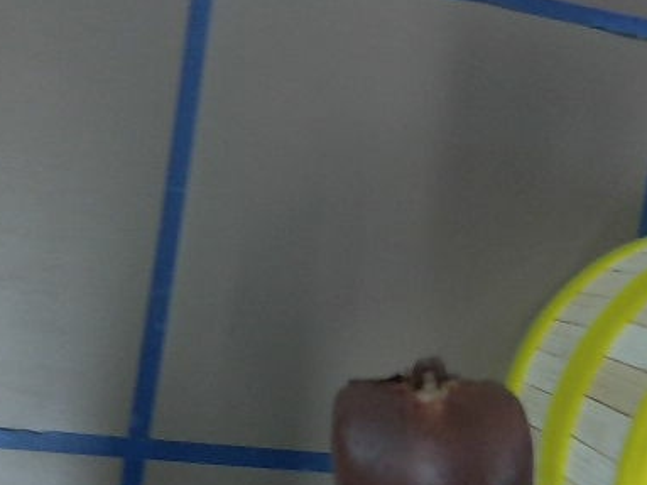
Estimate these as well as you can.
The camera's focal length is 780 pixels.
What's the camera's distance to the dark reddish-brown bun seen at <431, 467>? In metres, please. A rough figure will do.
0.11m
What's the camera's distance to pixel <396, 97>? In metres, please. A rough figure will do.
0.38m
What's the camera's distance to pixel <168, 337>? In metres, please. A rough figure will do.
0.37m
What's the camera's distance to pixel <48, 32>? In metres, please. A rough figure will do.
0.36m
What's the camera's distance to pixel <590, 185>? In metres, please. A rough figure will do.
0.40m
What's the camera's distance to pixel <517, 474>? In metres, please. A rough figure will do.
0.12m
